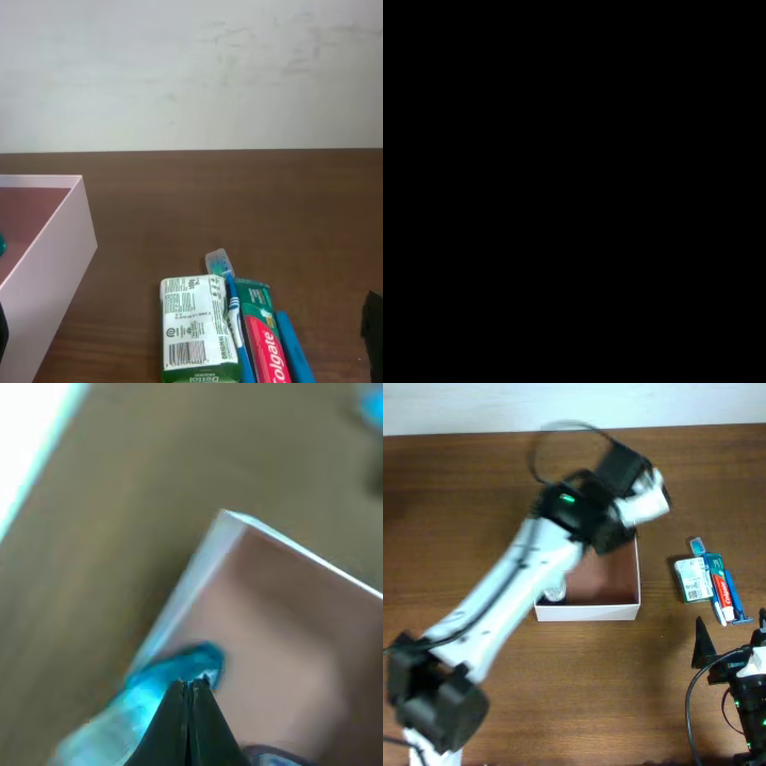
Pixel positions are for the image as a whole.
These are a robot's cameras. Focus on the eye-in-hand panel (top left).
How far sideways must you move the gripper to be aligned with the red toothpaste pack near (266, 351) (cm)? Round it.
The lateral shift required before the jaws line up with the red toothpaste pack near (266, 351) is 7 cm right.
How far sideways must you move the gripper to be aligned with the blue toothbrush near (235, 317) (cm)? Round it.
The lateral shift required before the jaws line up with the blue toothbrush near (235, 317) is 5 cm right.
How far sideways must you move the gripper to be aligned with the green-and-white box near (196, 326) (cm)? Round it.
The lateral shift required before the jaws line up with the green-and-white box near (196, 326) is 2 cm right.
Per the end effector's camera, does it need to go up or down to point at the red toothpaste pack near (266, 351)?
For pointing at the red toothpaste pack near (266, 351), the required shift in the wrist image is down.
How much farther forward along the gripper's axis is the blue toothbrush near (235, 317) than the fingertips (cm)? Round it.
To be level with the blue toothbrush near (235, 317), the gripper must still advance 14 cm.
